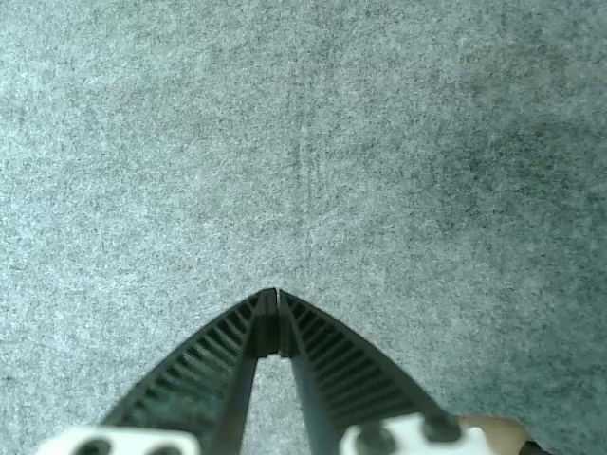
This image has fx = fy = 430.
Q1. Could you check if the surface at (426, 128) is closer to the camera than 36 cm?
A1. Yes.

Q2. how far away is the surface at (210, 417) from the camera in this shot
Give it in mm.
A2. The camera is 82 mm from the surface at (210, 417).

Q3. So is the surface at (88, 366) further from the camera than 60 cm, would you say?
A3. No.

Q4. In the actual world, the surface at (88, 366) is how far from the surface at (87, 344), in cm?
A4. Just about 1.5 cm.

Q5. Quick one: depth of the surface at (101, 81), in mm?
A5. The camera is 297 mm from the surface at (101, 81).

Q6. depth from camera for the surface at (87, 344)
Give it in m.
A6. 0.295 m, roughly.

